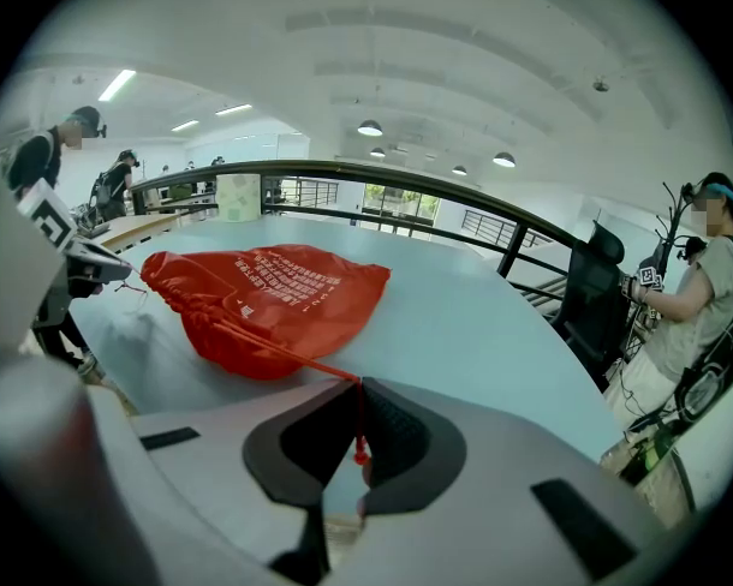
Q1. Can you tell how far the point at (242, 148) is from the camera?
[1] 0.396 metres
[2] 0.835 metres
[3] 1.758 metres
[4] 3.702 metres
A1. [4] 3.702 metres

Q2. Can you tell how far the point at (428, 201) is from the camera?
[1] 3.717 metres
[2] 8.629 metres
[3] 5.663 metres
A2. [3] 5.663 metres

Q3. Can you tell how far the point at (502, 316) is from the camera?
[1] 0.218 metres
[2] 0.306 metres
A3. [2] 0.306 metres

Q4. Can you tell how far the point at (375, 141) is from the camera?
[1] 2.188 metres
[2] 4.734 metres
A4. [2] 4.734 metres

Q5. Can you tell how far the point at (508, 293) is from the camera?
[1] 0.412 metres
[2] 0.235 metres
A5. [1] 0.412 metres

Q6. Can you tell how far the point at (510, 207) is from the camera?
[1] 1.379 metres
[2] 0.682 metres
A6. [2] 0.682 metres

